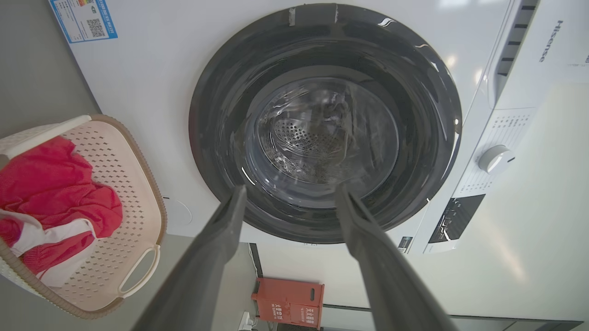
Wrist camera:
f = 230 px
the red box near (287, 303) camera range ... 218cm
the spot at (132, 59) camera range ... 42cm
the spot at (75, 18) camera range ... 38cm
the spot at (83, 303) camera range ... 36cm
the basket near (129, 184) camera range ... 45cm
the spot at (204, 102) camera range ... 43cm
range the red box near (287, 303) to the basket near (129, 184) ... 215cm
